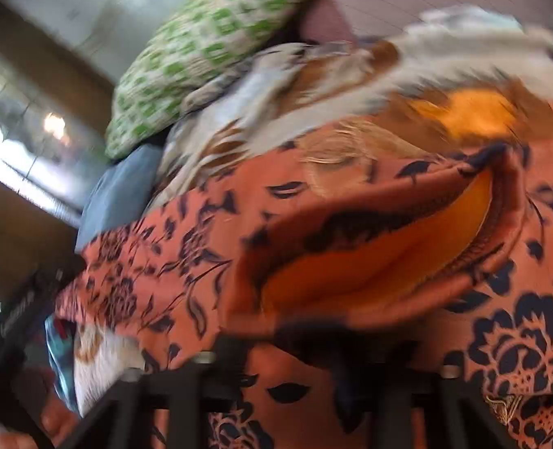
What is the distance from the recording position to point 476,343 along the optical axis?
75mm

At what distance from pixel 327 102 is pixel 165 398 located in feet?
0.919

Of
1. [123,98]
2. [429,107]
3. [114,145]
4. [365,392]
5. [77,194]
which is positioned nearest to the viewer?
[365,392]

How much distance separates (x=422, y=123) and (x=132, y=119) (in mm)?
508

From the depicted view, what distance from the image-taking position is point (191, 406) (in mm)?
52

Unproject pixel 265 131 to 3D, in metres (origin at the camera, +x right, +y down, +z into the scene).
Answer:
(-0.014, -0.110, 0.284)

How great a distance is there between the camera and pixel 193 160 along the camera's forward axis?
0.319 metres

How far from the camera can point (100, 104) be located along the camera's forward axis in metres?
0.794

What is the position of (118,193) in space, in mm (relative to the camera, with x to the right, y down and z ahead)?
(-283, -60, 385)

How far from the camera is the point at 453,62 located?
172mm

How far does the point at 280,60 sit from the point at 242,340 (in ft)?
1.311

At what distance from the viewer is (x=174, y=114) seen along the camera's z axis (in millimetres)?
445

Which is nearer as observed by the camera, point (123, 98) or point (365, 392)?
point (365, 392)

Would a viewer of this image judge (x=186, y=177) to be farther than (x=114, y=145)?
No

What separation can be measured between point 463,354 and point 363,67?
299 millimetres

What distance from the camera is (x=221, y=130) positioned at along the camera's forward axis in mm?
321

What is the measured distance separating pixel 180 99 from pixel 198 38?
5.78 inches

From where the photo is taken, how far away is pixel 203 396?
0.196ft

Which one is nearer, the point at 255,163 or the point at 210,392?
the point at 210,392

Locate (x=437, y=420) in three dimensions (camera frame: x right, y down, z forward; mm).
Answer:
(45, 54, 43)

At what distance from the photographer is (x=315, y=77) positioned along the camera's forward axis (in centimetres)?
28.1

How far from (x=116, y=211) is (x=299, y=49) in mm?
406

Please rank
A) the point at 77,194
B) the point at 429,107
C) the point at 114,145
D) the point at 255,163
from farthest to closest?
the point at 77,194
the point at 114,145
the point at 255,163
the point at 429,107
